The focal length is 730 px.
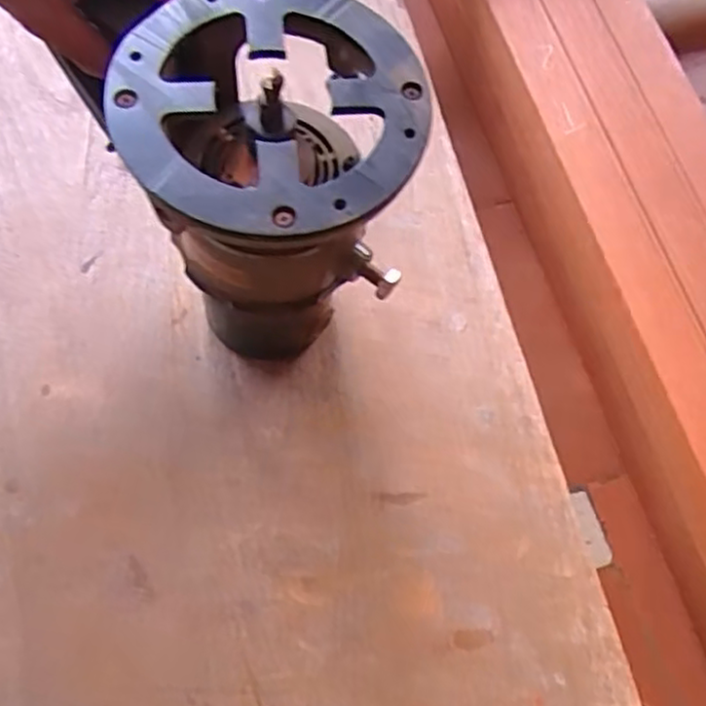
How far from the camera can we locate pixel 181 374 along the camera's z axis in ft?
1.76

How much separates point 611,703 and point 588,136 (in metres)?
0.48

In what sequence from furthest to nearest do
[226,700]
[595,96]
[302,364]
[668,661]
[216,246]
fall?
[595,96], [668,661], [302,364], [226,700], [216,246]

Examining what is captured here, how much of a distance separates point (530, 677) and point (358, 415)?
0.21 metres

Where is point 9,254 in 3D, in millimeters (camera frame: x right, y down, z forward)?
(-263, -75, 552)

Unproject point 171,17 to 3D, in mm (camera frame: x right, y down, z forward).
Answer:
(-93, -172, 370)

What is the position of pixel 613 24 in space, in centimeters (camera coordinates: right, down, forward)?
(26.6, -33.5, 75.2)

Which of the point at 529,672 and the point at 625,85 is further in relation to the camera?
the point at 625,85

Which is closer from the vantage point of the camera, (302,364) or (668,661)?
(302,364)

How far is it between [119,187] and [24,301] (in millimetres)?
120

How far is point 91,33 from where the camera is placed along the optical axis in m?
0.37

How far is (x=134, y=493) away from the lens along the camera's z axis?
19.62 inches

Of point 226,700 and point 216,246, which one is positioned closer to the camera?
point 216,246

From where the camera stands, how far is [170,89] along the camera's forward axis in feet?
1.14

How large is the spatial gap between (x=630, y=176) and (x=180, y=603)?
53.5cm

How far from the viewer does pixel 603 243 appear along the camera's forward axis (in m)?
0.67

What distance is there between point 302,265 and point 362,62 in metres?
0.11

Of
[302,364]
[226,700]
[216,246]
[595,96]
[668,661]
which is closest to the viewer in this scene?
[216,246]

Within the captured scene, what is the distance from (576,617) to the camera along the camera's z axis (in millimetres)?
505

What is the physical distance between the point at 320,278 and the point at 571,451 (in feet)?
1.28

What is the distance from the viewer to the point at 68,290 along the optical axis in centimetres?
54.7

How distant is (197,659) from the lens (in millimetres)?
466

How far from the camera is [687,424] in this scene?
24.16 inches
